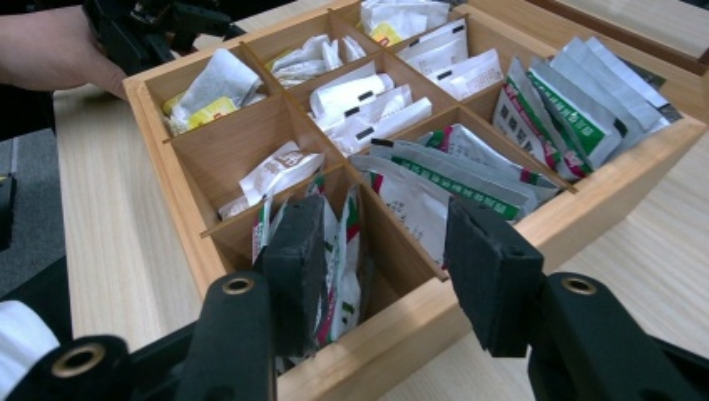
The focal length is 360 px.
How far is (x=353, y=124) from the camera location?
0.667 ft

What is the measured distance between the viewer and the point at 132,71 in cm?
26.9

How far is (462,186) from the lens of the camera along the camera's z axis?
0.160 meters

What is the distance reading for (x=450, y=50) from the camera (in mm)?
244

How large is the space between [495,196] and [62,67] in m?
0.326

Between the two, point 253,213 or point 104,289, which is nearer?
point 253,213

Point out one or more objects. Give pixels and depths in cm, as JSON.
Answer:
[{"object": "box wall", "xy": [402, 323], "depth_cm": 12.3}]

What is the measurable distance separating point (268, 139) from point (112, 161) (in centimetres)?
15.9

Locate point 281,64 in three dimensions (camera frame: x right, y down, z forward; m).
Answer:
(-0.051, -0.098, 0.260)

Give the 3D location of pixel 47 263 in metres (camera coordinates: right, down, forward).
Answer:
(-0.829, 0.168, 0.977)

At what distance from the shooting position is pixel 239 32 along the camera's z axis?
0.326 metres

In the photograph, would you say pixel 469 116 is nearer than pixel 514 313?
No

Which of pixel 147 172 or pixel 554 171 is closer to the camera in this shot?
pixel 554 171

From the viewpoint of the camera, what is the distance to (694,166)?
0.803 feet

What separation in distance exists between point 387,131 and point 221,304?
0.137 meters

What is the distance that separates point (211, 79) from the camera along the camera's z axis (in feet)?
0.745

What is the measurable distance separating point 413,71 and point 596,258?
5.99 inches

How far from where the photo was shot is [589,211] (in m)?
0.145
